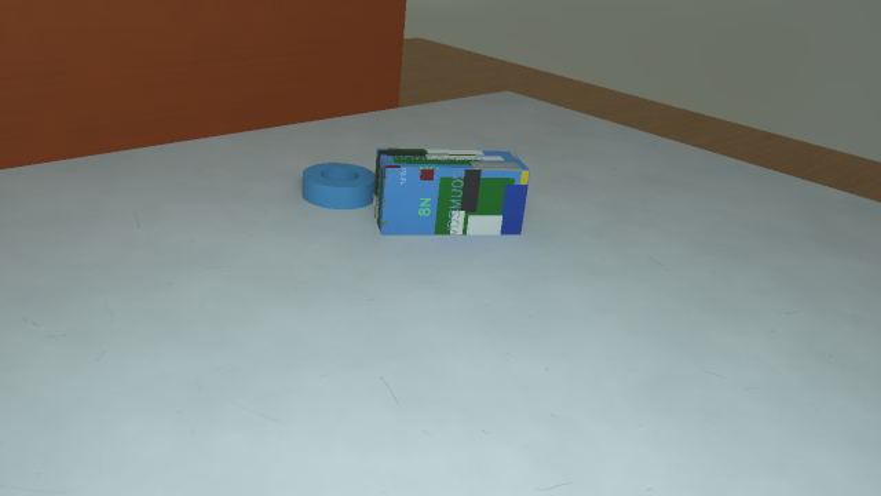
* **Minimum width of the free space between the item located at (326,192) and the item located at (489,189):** 1.3 centimeters
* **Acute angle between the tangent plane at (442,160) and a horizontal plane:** 0 deg
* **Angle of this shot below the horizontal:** 24 deg
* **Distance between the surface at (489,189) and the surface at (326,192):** 13.2 centimeters
